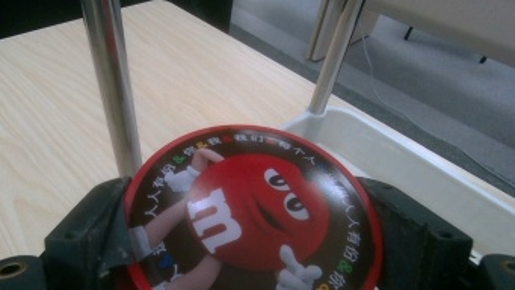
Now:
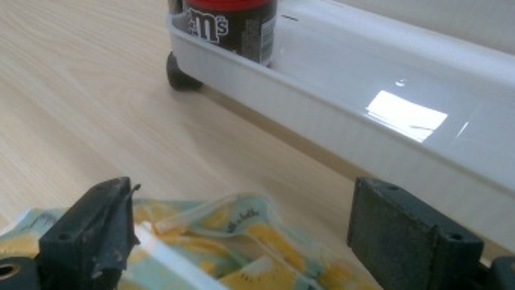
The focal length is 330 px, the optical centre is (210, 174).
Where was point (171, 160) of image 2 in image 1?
out of view
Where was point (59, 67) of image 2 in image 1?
[5, 194]
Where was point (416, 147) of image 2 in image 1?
out of view
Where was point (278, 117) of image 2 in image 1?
out of view
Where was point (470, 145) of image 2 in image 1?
out of view
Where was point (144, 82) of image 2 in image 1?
hidden
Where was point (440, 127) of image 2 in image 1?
out of view
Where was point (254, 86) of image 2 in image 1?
out of view
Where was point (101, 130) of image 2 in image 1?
out of view
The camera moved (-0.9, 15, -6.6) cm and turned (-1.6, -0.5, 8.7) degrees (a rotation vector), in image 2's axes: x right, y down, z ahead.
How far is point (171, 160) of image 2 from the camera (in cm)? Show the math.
Match in image 1: out of view, so can't triangulate
Estimated depth: about 25.2 cm
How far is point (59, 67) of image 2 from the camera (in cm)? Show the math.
Match in image 1: (5, 194)
Lens distortion: small
Without the rotation = (5, 194) rotated by (1.6, 0.5, -8.7) degrees = (14, 215)
Parallax in y = 215 - 67 = 148 px
Pixels from centre = 215 - 174 = 41 px
Depth = (focal length * move down - pixels from centre * move ahead) / parallax = (330 * 15 - 41 * (-6.6)) / 148 = (4950 - (-270.6)) / 148 = 5220.6 / 148 = 35.3 cm
